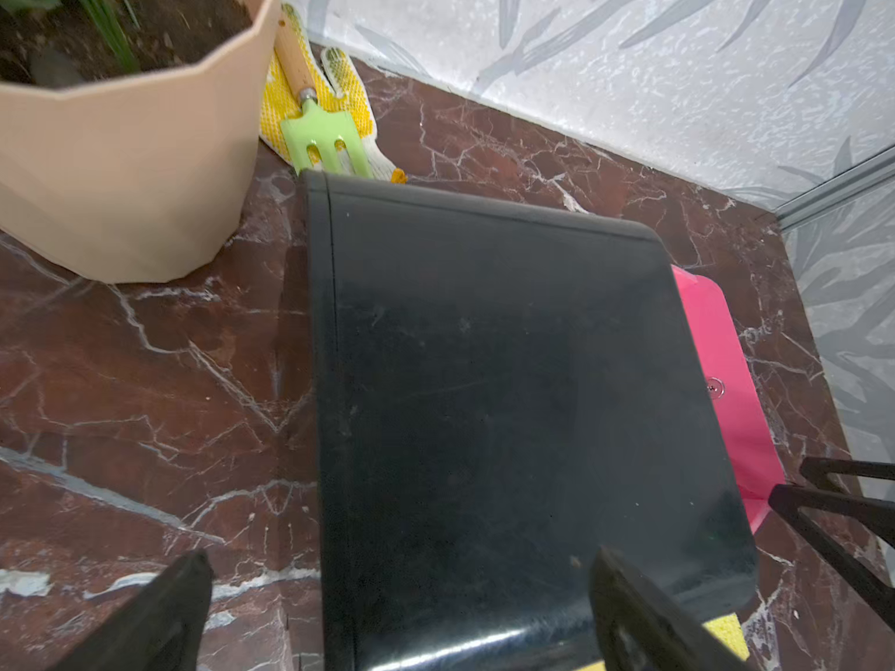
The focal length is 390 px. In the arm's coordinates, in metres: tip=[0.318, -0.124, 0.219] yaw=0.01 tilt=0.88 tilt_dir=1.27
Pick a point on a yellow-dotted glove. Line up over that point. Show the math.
Yellow-dotted glove: at (339, 87)
Going straight down, the gripper lands at: (370, 557)
Offset right in the picture ≈ 0.009 m, ignoring height (the point only appears left of the landing spot because of the viewpoint)
Offset up in the picture ≈ 0.380 m
Picture right, in the arm's axes = (cos(yaw), sin(yaw)) = (cos(0.01), sin(0.01)) = (1.000, 0.010)
Picture up, in the arm's axes = (-sin(yaw), cos(yaw)) = (-0.010, 1.000)
Move = offset right * picture right + offset up * picture up = 0.009 * (1.000, 0.010) + 0.380 * (-0.010, 1.000) = (0.005, 0.380) m
New position = tip + move = (0.318, -0.124) + (0.005, 0.380) = (0.323, 0.256) m
Length of the move = sqrt(0.005^2 + 0.380^2) = 0.380 m
Lined up before moving (within 0.02 m)? 0.380 >= 0.02, so no
